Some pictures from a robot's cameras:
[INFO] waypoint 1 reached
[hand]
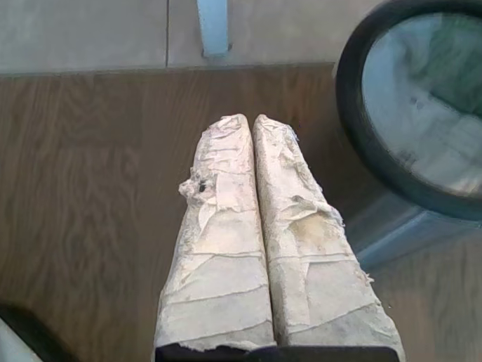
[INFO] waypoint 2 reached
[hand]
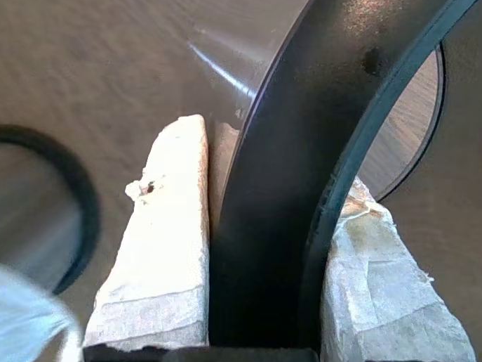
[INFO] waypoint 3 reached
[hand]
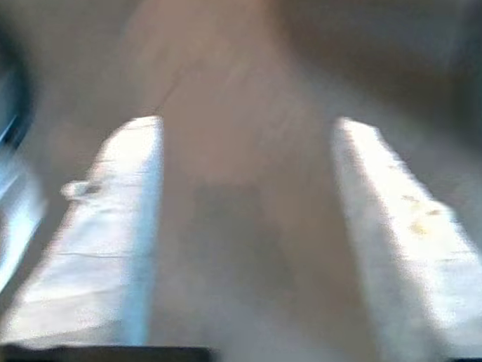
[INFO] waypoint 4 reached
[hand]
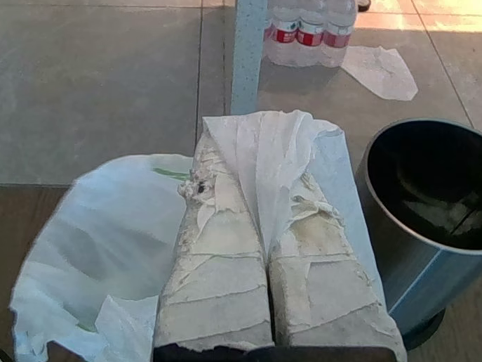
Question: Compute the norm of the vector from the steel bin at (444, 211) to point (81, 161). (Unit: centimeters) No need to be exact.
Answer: 67cm

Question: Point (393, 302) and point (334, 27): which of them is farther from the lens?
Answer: point (334, 27)

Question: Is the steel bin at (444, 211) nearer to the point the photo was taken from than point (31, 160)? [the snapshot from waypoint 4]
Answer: yes

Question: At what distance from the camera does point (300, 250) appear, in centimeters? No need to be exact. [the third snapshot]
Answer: 69cm

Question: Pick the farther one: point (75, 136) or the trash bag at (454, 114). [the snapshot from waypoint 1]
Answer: point (75, 136)

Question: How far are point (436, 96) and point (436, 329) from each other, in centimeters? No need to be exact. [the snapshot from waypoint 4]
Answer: 58cm

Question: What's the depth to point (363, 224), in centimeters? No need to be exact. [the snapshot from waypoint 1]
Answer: 49cm

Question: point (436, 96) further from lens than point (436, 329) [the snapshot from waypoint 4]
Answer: yes

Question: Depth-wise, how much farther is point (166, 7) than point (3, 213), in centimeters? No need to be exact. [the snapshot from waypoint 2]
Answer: 11cm

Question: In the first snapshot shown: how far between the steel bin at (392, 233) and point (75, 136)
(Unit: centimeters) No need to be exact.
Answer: 50cm

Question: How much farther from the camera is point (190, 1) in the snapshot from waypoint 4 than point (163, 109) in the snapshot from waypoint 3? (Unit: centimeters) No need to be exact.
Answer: 75cm

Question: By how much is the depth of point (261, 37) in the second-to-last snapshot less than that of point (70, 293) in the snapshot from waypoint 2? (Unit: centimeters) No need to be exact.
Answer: 9cm

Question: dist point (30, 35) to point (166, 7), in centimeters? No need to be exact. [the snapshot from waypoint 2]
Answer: 18cm

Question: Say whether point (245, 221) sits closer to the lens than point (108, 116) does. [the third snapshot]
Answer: no

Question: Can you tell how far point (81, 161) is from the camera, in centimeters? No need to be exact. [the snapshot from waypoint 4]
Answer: 92cm

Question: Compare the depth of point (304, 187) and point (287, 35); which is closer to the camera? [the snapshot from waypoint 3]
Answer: point (287, 35)

